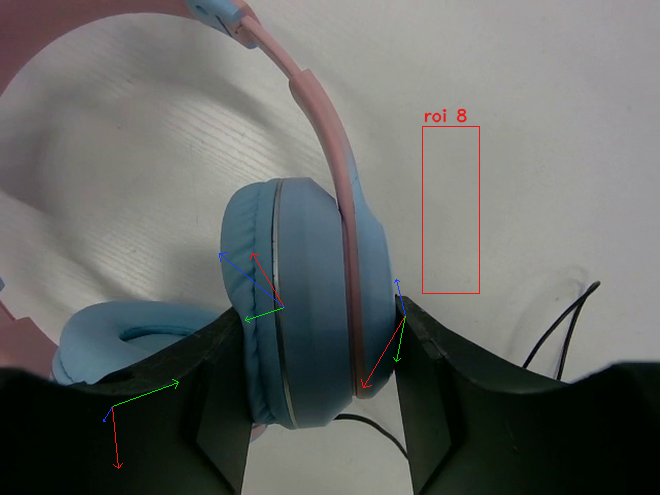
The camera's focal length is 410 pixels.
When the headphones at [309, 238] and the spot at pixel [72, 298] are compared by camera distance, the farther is the spot at pixel [72, 298].
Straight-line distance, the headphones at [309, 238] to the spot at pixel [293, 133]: 14.4 centimetres.
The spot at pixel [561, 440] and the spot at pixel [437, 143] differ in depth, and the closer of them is the spot at pixel [561, 440].
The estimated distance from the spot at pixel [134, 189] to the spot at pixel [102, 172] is 1.9 centimetres.
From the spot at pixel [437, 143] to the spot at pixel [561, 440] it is 24.0 centimetres.
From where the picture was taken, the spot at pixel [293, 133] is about 24.6 centimetres away.
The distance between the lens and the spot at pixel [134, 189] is 23.4 centimetres.
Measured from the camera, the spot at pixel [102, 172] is 23.1 centimetres away.
